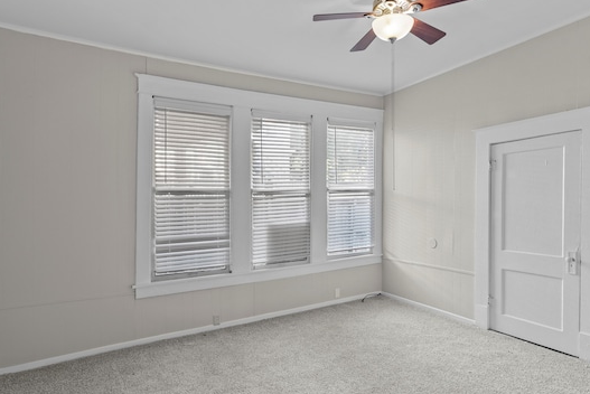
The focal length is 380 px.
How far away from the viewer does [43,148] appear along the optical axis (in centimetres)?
329

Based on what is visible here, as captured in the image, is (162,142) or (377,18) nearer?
(377,18)

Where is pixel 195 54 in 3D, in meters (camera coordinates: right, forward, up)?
(-0.98, 3.81, 1.40)

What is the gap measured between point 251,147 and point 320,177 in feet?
3.25

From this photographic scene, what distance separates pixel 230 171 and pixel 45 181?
5.49 ft

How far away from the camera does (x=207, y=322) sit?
13.2 feet

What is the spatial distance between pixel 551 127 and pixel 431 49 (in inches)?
51.4

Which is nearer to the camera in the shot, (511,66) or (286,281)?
(511,66)

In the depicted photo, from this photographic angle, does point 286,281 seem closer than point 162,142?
No

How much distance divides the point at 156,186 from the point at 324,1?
225 cm

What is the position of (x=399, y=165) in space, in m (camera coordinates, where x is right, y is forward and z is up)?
(1.38, 5.03, 0.42)

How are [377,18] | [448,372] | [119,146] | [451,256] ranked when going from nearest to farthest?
[377,18] → [448,372] → [119,146] → [451,256]

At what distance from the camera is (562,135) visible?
10.9 feet

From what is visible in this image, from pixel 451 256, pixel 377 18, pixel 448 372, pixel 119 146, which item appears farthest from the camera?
pixel 451 256

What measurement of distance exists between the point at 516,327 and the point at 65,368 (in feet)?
13.5

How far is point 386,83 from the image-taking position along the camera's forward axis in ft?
15.8

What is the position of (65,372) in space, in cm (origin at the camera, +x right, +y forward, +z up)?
(-187, 309, -143)

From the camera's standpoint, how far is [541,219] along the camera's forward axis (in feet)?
11.4

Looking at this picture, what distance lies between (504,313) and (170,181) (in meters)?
3.60

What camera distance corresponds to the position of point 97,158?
3516 mm

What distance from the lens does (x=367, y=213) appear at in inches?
205

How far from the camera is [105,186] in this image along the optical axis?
3549 millimetres

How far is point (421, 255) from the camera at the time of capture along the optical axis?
468cm
